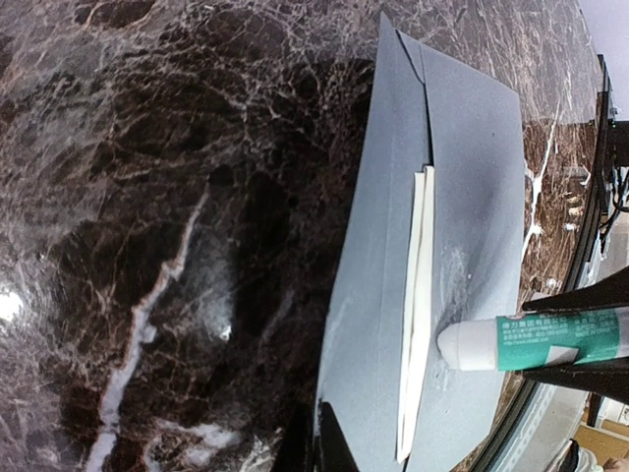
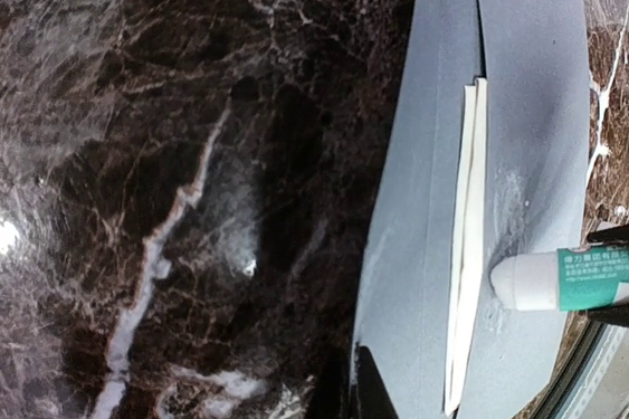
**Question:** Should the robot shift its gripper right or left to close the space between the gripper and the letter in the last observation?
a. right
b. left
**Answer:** a

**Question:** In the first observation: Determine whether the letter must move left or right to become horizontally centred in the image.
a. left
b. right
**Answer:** a

